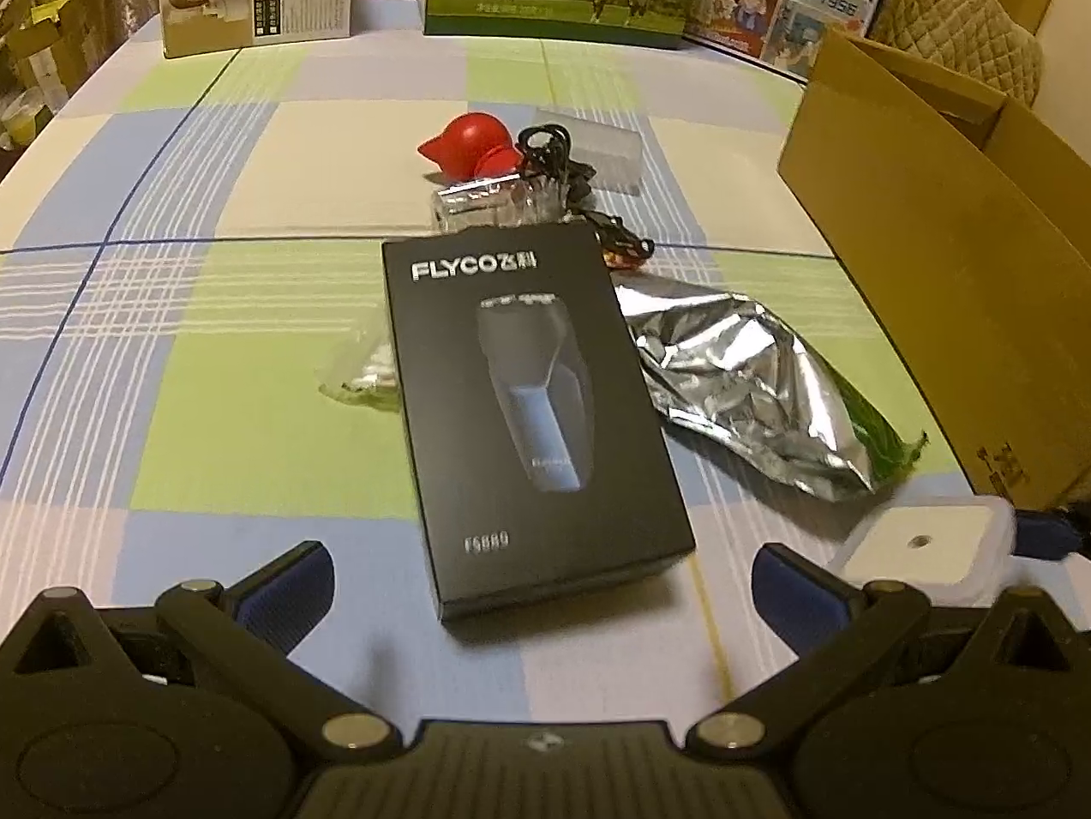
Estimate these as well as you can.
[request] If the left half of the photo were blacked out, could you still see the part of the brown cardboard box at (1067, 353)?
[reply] yes
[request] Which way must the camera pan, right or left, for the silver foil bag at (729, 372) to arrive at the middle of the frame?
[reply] right
